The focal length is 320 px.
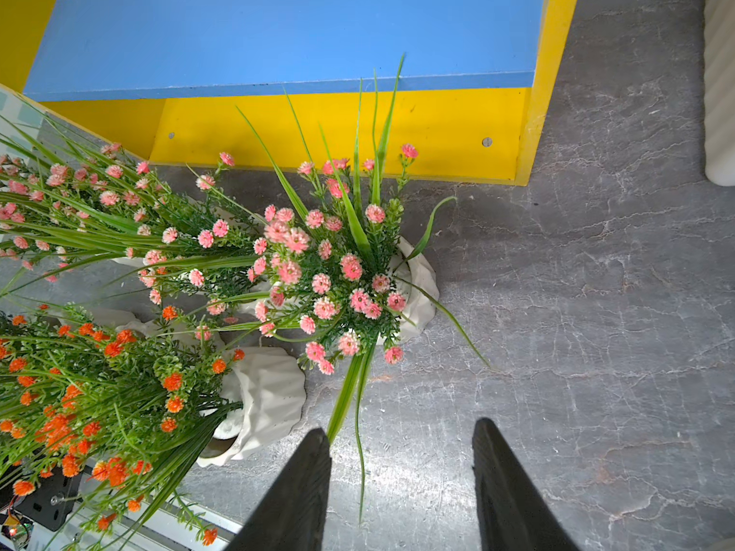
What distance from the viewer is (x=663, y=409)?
23.7cm

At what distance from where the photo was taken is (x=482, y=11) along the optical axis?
0.632 feet

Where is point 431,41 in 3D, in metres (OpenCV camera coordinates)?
(0.041, -0.140, 0.202)

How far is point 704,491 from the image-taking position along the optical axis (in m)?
0.22

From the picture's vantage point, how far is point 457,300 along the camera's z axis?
308 mm

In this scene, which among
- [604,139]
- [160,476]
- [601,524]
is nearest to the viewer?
[160,476]

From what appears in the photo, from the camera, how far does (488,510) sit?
81 millimetres

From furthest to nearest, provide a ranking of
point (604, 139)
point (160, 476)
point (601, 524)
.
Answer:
point (604, 139), point (601, 524), point (160, 476)

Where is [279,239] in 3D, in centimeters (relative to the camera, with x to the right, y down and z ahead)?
(-3.8, -1.5, 14.5)

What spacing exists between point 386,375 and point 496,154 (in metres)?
0.23

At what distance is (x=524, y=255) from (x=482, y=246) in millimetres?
40

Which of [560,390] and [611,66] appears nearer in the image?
[560,390]

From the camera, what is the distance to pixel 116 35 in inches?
12.77

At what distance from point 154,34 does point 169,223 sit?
0.18 meters

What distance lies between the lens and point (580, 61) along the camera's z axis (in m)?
0.30

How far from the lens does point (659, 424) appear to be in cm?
23.6

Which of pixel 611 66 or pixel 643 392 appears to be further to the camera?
pixel 611 66

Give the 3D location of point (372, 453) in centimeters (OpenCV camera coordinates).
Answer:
(0.6, 15.8, 31.4)

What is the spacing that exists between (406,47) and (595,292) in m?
0.24

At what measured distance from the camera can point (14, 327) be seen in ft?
0.97

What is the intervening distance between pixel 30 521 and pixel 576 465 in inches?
25.16

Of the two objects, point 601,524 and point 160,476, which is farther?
point 601,524

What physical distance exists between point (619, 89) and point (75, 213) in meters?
0.47
